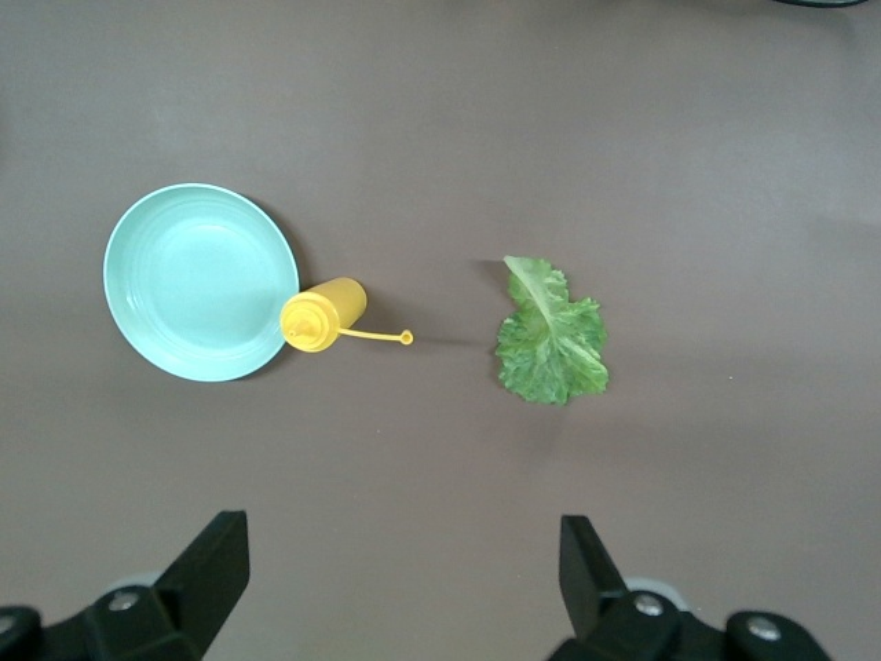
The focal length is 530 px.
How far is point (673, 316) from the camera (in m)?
0.547
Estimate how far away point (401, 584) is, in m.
0.620
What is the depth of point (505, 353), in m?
0.549
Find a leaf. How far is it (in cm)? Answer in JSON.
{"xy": [552, 340], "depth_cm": 53.7}
